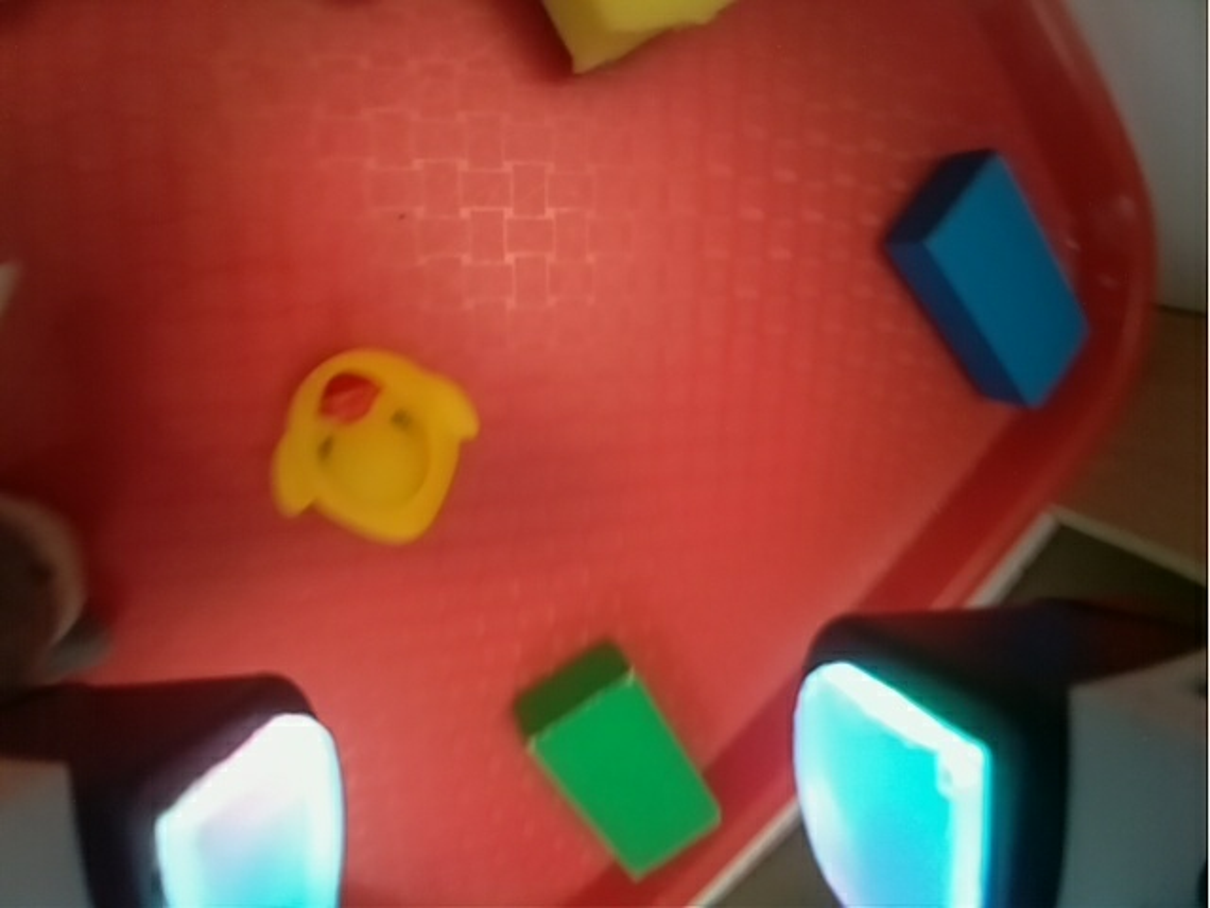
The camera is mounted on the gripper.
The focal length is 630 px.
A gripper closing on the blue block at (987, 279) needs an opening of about 34 mm.
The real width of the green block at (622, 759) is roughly 30 mm.
